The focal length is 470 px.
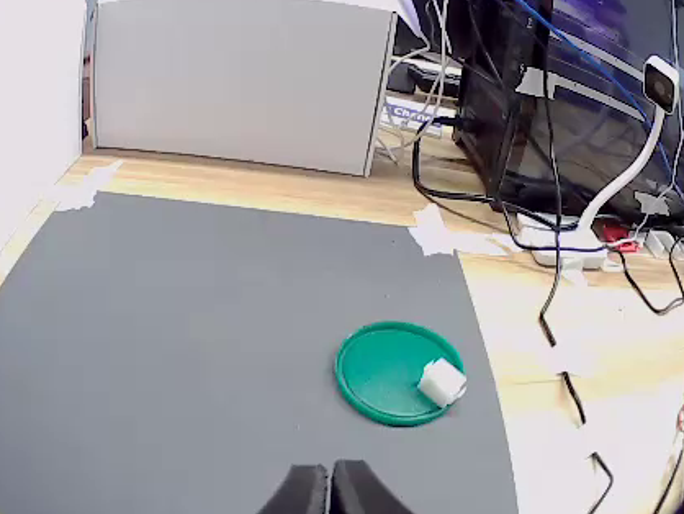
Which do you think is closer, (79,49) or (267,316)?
(267,316)

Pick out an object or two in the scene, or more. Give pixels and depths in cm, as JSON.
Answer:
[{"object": "dark equipment rack", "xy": [565, 61], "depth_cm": 38.8}]

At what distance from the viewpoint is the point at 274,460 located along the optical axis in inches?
8.91

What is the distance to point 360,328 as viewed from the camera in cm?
31.5

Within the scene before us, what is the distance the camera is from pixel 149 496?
0.185 m

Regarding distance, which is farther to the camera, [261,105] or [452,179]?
[452,179]

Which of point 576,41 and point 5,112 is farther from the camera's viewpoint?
point 576,41

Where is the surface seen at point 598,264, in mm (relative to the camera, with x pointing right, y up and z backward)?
(281, -15, -424)

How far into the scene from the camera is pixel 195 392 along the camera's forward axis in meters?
0.256

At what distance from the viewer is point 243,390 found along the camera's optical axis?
26.4 cm

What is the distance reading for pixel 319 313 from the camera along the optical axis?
332 millimetres

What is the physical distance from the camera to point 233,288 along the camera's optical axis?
1.113 feet

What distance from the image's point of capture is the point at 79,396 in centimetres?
22.6

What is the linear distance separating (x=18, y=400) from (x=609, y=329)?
48.3 cm

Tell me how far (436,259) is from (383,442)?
20.1 centimetres

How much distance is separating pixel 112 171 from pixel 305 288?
10.94 inches

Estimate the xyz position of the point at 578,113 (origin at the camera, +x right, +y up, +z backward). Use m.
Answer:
(0.268, 0.153, -0.425)

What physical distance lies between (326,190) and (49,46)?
1.153 ft
